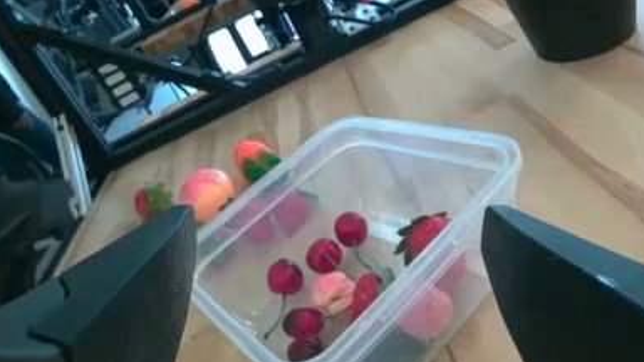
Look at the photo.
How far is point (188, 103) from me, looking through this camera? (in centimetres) about 82.2 cm
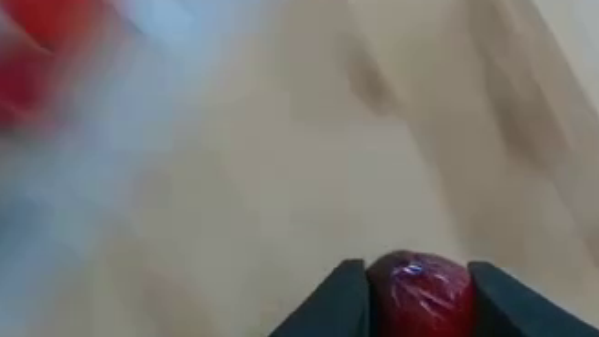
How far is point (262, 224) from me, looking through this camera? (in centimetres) about 17.1 cm
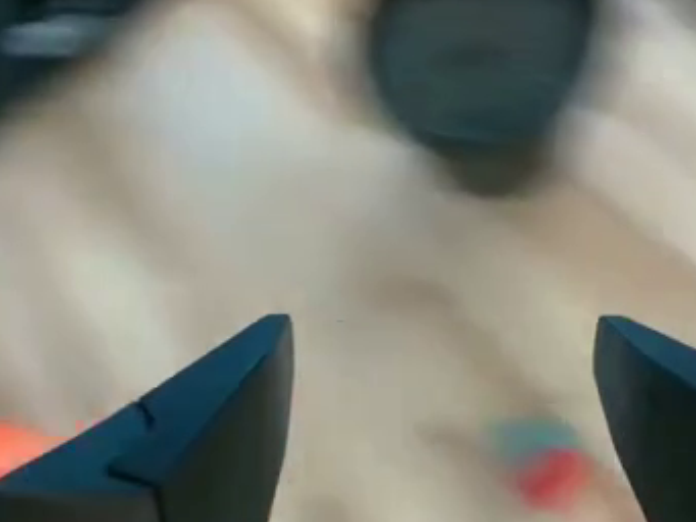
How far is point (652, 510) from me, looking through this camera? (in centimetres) about 8.9 cm
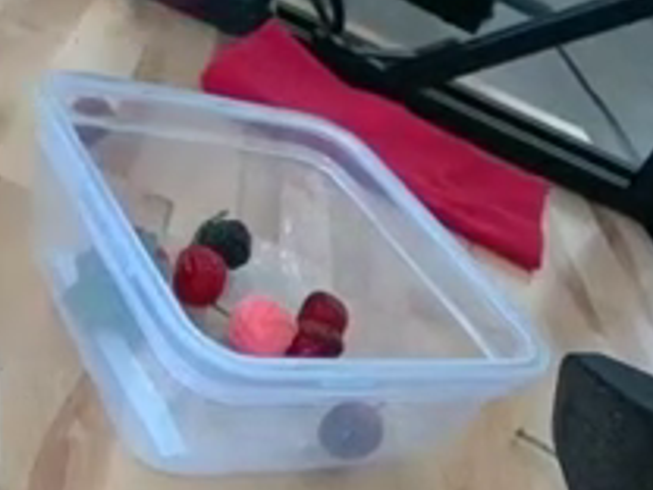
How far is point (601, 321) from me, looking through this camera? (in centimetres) about 64.0 cm
